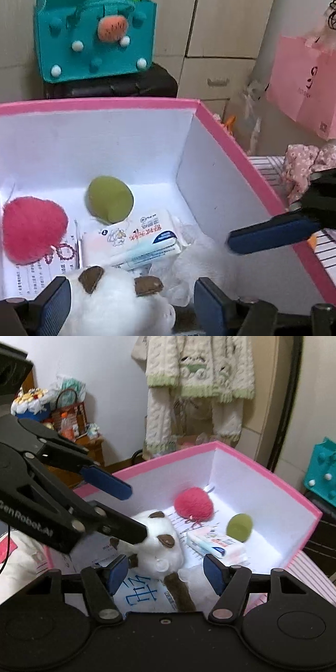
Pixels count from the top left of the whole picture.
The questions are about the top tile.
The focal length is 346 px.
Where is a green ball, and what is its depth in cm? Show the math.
Pixel: (110, 198)
Edges: (96, 218), (121, 180)
Size in pixels = √((121 − 96)² + (218 − 180)²) = 45 px
Real size ≈ 4.4 cm
Distance from the camera = focal length × real size / size in pixels = 346 × 4.4 / 45 = 33.8 cm
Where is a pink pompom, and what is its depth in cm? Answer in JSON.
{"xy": [33, 231], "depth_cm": 27.8}
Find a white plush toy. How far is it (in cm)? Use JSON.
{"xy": [112, 321], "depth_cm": 19.0}
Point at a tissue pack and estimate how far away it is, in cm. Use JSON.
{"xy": [131, 240], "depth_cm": 27.7}
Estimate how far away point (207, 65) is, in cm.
117.6
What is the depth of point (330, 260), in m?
0.35
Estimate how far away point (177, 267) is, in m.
0.26
